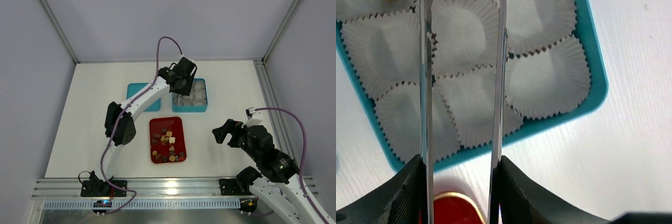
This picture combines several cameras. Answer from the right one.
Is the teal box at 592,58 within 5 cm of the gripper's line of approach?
No.
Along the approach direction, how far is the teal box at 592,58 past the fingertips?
About 11.1 cm.
